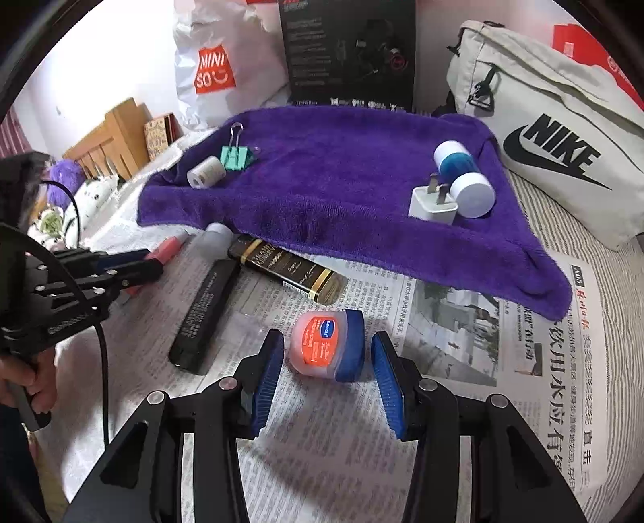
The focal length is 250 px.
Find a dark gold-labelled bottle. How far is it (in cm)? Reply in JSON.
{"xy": [290, 272], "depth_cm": 14.9}
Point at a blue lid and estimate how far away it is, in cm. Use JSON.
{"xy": [352, 346], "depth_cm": 10.9}
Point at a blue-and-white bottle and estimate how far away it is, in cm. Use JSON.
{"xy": [463, 177], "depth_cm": 15.5}
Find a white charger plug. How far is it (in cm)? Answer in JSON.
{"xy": [433, 203], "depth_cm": 14.5}
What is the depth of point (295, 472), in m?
0.09
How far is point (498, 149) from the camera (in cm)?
21.5
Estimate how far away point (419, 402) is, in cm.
7.1
